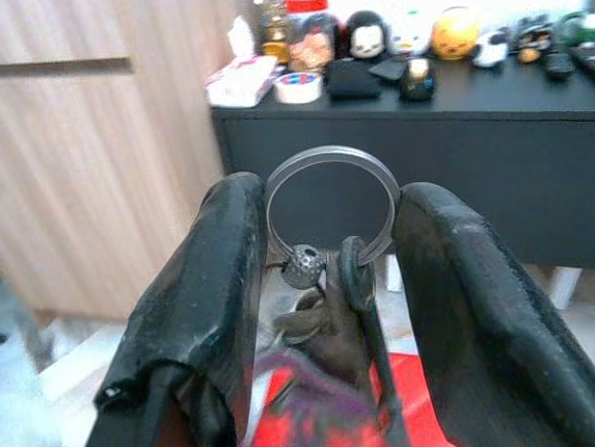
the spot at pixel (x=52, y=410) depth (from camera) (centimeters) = 97.1
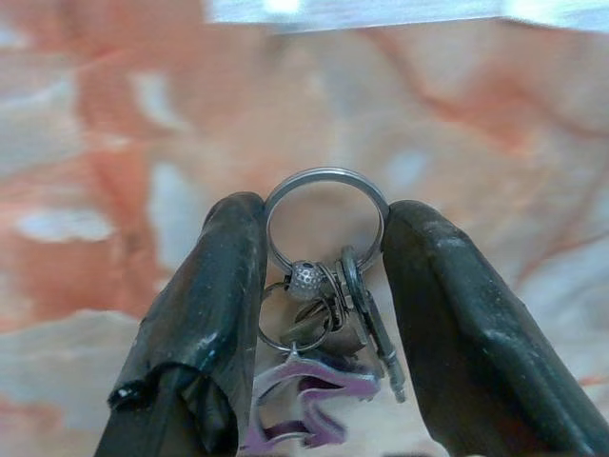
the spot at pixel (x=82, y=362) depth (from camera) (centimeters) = 13.1
